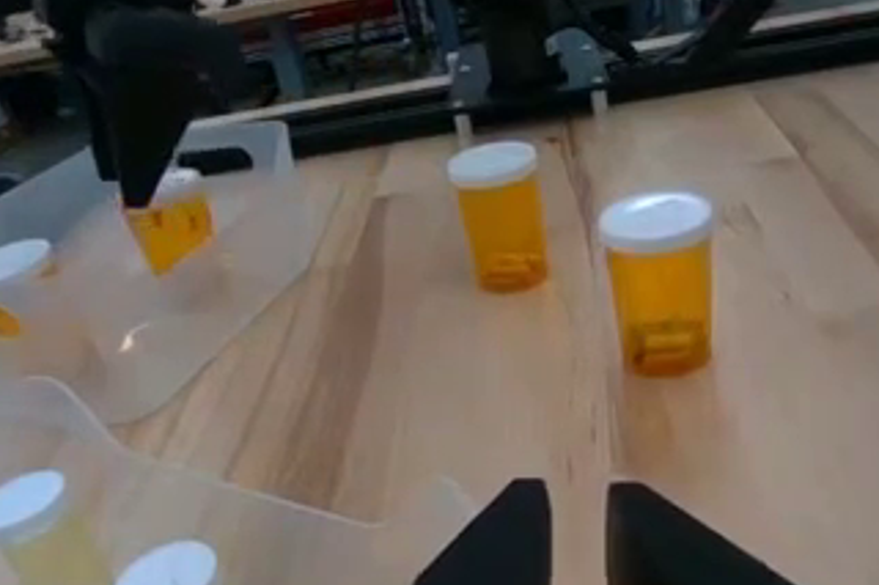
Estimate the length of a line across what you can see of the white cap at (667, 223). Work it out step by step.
True size ≈ 4.4 cm
Opposite edges: (600, 223), (712, 223)
Size in the image = 712 - 600 = 112 px
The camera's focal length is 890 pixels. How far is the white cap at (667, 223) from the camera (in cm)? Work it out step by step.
Distance from the camera = focal length × true size / size in the image = 890 × 4.4 / 112 = 35.0 cm
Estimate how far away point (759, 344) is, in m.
0.39
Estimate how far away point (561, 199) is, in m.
0.56
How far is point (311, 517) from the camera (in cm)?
33.7
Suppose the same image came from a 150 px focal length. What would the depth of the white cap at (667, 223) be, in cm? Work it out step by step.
Distance from the camera = focal length × true size / size in the image = 150 × 4.4 / 112 = 5.9 cm
